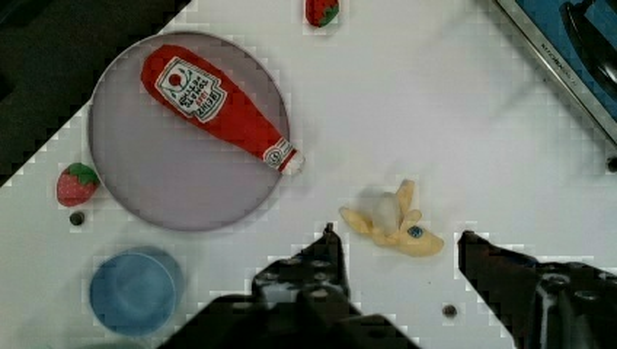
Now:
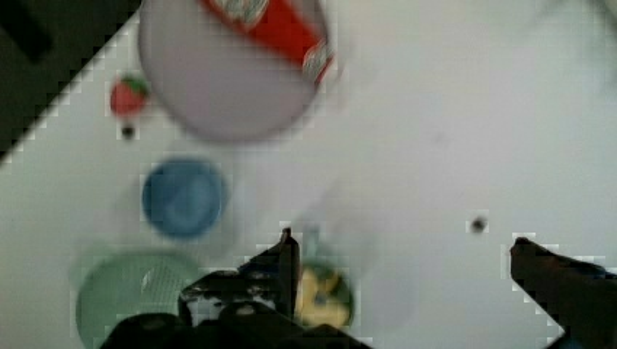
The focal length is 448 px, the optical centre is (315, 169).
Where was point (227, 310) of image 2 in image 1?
on the gripper
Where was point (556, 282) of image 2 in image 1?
on the gripper
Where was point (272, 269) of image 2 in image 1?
on the gripper
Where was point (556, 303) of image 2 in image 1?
on the gripper
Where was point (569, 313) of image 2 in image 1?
on the gripper
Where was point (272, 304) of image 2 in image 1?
on the gripper
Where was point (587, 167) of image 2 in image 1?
out of view
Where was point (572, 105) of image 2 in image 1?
out of view
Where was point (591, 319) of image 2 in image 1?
on the gripper
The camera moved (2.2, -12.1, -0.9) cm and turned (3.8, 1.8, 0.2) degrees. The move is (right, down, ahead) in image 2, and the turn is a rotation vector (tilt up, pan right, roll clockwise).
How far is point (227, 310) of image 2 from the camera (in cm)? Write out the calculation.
Match in image 1: it moves with the camera, so can't triangulate
Depth ~ 10.2 cm
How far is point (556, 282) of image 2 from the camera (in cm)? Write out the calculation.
Match in image 1: it moves with the camera, so can't triangulate
Depth ~ 14.1 cm
